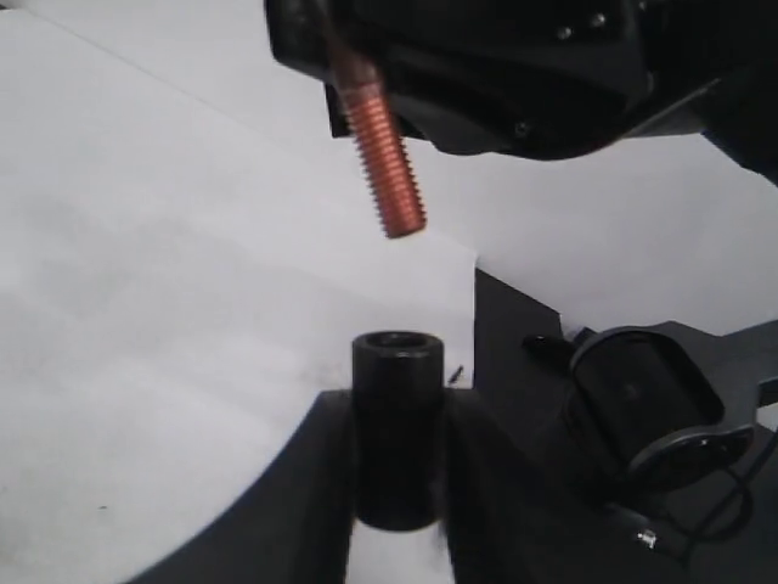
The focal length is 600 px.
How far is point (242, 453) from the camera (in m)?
0.370
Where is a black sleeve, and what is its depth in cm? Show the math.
Pixel: (394, 437)
Opposite edges: (398, 331), (398, 531)
Size in the image = 531 - 331 = 200 px
Real size ~ 3.5 cm
Depth = focal length * real size / size in the image = 600 * 3.5 / 200 = 10.5 cm
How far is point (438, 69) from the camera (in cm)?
11.9
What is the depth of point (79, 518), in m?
0.300
